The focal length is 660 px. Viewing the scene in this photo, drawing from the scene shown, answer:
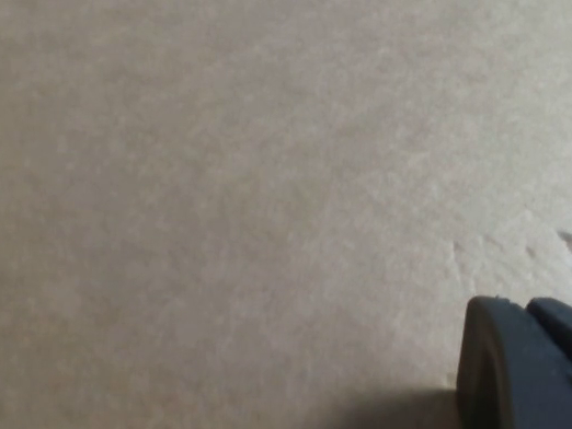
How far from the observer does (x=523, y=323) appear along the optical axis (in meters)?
0.104

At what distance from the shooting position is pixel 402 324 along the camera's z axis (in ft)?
0.434

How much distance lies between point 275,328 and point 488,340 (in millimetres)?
40

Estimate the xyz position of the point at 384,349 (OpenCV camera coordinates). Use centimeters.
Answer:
(1.9, 2.6, 12.8)

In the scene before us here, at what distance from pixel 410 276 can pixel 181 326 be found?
0.162ft

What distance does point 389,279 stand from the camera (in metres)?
0.138

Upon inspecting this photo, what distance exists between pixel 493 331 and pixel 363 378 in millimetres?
30

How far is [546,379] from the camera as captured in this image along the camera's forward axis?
87mm

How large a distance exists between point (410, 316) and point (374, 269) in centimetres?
1.2

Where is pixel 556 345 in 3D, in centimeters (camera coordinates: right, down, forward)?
(3.9, 1.9, 9.8)

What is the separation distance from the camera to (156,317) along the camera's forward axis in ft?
0.401

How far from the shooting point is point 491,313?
0.108 meters

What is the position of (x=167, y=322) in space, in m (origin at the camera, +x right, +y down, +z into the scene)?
(-0.022, 0.020, 0.122)

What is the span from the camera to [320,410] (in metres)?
0.118

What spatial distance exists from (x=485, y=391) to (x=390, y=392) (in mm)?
23

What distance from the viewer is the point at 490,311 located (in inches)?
4.31

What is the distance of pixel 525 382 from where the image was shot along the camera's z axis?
0.284ft
